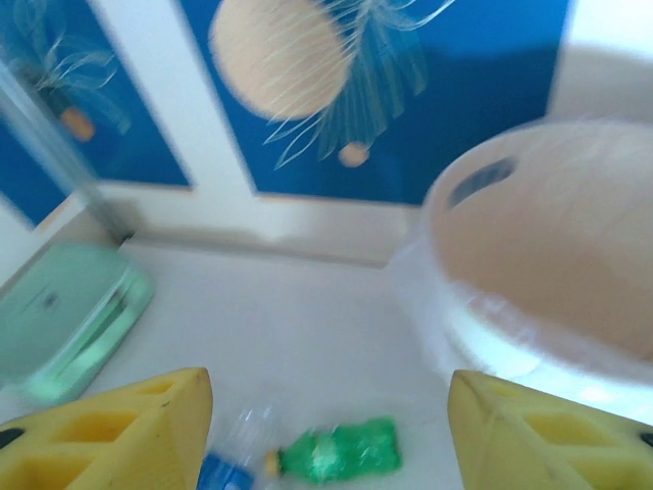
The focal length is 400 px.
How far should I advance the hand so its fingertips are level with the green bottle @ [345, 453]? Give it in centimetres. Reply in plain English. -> In the pointing direction, the distance still to close between the jaws and the green bottle @ [345, 453] is 22 centimetres.
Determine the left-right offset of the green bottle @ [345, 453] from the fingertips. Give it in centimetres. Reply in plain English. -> Seen from the wrist camera, the green bottle @ [345, 453] is offset from the fingertips by 2 centimetres right.
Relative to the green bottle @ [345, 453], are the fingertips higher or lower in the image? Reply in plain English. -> The fingertips are higher in the image.
